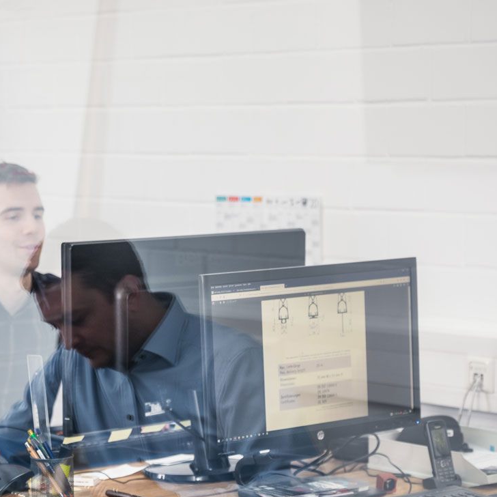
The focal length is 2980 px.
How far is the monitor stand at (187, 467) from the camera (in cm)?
553.2
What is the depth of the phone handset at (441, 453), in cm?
550.5
